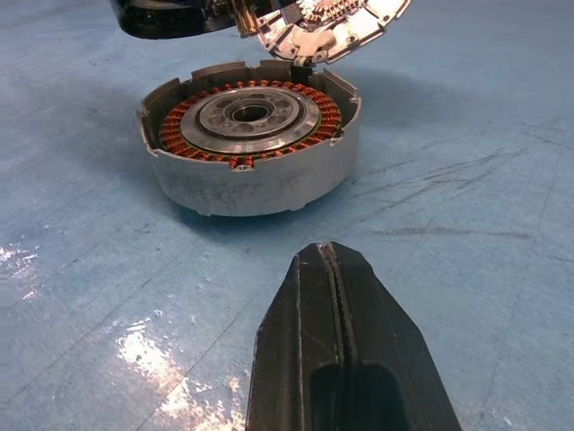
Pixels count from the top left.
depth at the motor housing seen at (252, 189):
5 inches
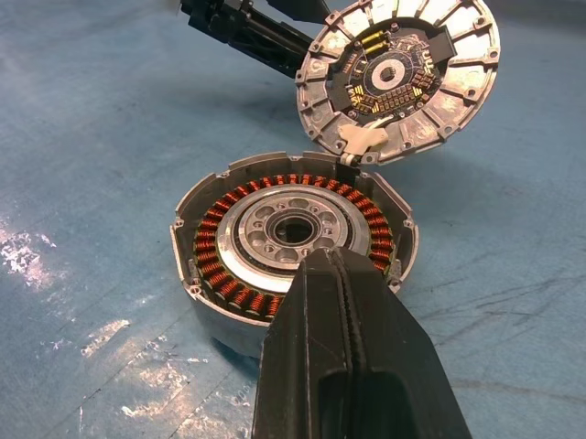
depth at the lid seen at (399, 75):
7 inches
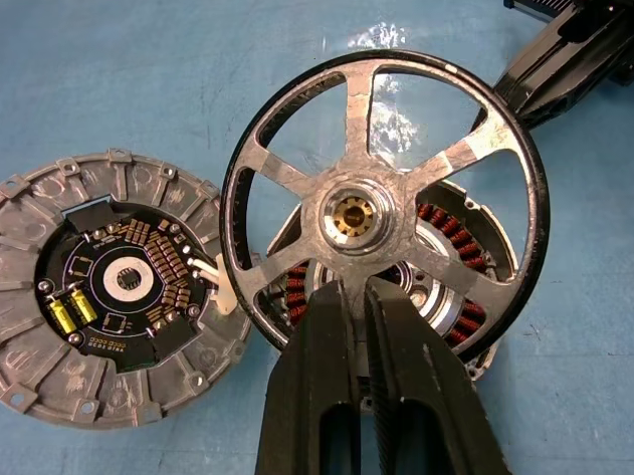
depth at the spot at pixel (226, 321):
6 inches
